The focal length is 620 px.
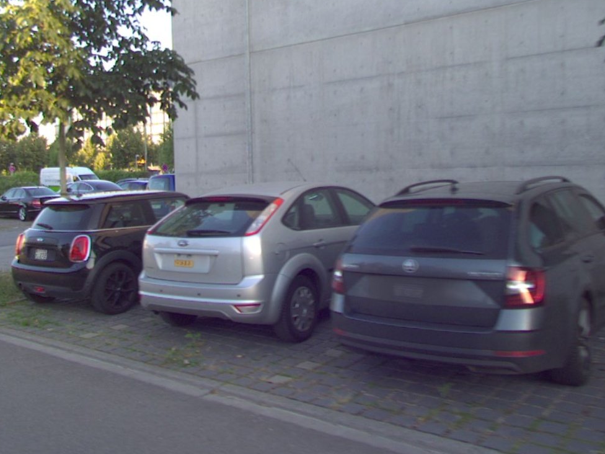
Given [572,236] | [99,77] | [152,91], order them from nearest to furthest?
[572,236] → [99,77] → [152,91]

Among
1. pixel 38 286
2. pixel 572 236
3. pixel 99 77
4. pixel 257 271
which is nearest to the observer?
pixel 572 236

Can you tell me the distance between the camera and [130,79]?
972 centimetres

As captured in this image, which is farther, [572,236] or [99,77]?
[99,77]

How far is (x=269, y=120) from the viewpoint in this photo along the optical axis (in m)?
13.8

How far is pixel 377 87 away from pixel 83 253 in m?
7.11

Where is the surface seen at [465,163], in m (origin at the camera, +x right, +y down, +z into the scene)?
(2.91, -1.13, 11.27)

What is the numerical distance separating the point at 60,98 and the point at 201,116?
6.08 metres

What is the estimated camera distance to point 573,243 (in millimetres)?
4632

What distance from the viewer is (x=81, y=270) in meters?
7.04

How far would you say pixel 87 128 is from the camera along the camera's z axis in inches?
348

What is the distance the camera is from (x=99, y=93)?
9.01m

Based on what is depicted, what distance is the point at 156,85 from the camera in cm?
991

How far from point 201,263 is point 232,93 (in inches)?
372

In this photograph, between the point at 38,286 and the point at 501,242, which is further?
the point at 38,286

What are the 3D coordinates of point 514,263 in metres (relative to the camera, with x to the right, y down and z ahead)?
(1.31, 0.22, 3.95)

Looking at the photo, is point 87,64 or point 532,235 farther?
point 87,64

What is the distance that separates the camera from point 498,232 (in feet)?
13.4

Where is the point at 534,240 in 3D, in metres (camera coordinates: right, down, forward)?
(1.51, 0.08, 4.17)

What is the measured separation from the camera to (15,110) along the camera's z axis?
8.38 metres

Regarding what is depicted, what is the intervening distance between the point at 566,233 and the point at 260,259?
2.43m

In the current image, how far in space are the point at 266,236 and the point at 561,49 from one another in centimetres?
706

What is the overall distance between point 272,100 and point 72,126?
5.80 meters
